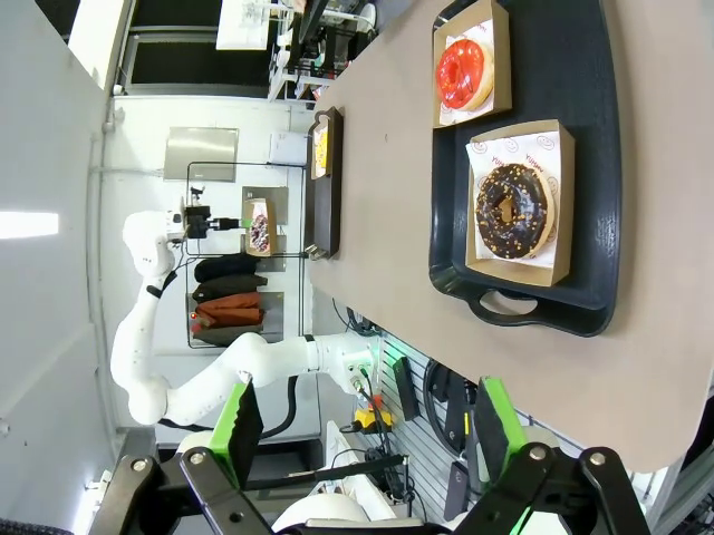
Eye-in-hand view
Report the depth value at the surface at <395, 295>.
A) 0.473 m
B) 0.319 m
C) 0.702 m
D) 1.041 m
C) 0.702 m
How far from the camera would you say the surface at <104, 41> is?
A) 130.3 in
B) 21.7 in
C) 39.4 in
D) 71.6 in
A) 130.3 in
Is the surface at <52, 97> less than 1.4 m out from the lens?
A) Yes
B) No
B) No
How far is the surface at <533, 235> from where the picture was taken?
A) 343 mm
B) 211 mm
A) 343 mm
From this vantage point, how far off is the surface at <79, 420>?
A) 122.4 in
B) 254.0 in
A) 122.4 in
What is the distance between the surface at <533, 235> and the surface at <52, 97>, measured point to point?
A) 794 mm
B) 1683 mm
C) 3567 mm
C) 3567 mm
